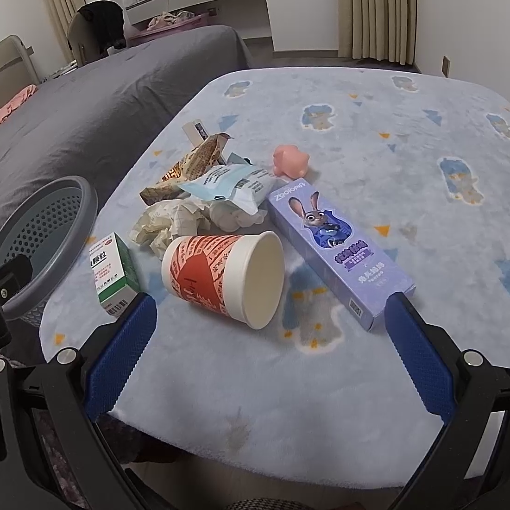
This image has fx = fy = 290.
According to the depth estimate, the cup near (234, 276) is eighteen centimetres from the camera.
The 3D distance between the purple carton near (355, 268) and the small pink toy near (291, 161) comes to fifteen centimetres.
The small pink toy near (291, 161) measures four centimetres across.
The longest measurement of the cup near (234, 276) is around ten centimetres.
